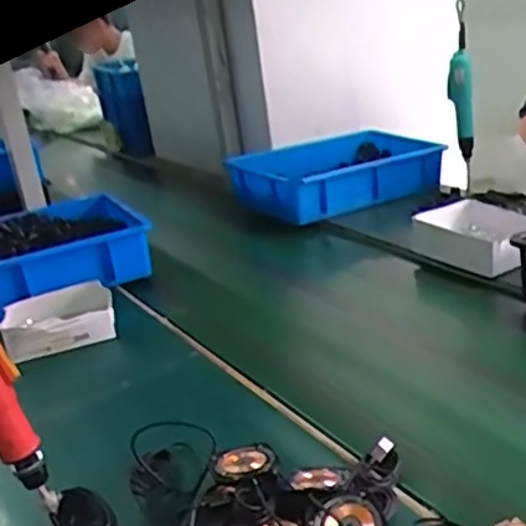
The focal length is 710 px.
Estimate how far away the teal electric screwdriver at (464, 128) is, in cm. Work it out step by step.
Opposite edges: (460, 47), (466, 188)
Real size parallel to the image plane ~ 27.5 cm
Apparent size = sqrt((466 - 460)**2 + (188 - 47)**2) = 141 px
Distance from the camera = focal length * real size / apparent size = 710 * 27.5 / 141 = 138.5 cm
